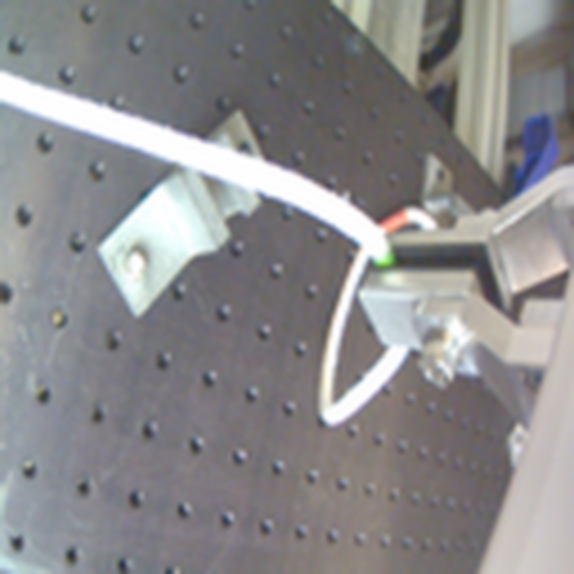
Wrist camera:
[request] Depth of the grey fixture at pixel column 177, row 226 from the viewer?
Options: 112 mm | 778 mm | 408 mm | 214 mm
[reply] 214 mm
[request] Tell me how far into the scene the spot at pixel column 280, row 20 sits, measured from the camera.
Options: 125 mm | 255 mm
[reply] 255 mm
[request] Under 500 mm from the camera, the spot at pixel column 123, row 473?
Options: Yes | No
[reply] Yes
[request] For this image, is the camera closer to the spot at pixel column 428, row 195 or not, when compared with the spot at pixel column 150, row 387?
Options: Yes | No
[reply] No
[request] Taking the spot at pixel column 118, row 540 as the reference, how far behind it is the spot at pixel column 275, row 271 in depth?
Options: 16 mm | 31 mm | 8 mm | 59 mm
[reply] 59 mm
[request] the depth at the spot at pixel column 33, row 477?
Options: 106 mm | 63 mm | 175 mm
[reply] 175 mm
